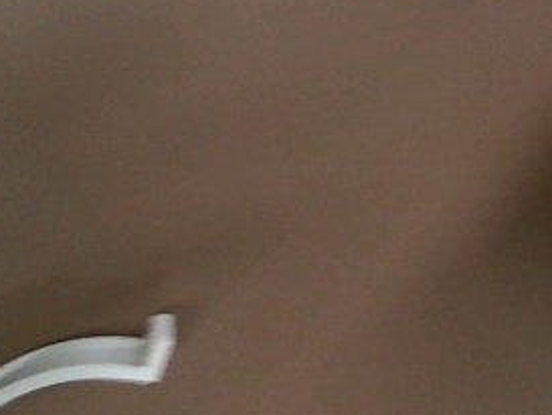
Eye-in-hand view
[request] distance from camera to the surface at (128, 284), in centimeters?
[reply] 40.5
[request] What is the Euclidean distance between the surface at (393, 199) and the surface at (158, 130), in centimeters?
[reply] 12.7
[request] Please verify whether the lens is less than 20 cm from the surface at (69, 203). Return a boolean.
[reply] False
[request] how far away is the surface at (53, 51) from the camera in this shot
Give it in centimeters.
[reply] 36.0
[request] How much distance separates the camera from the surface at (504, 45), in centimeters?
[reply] 39.7
